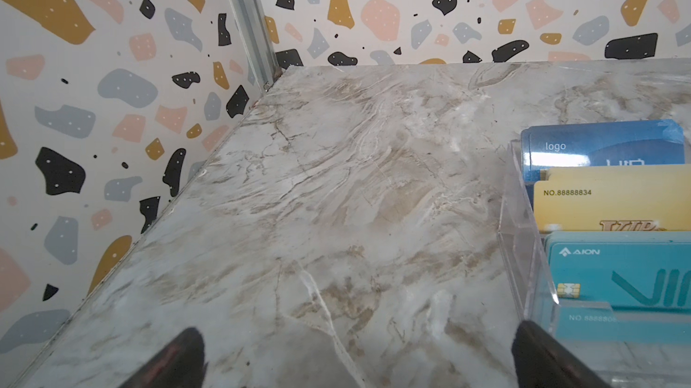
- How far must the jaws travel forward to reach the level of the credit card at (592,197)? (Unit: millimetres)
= 86
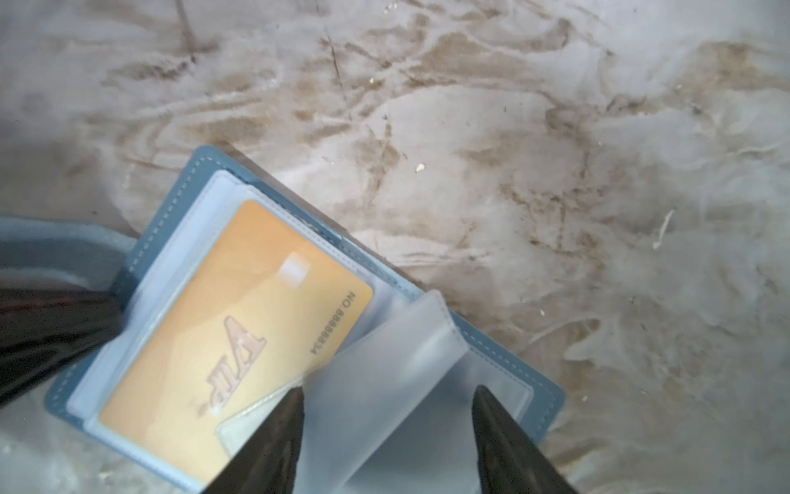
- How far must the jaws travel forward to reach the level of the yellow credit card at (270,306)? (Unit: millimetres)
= 15
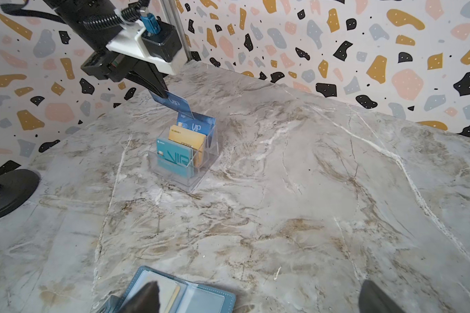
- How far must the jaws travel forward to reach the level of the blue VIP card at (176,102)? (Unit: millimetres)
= 340
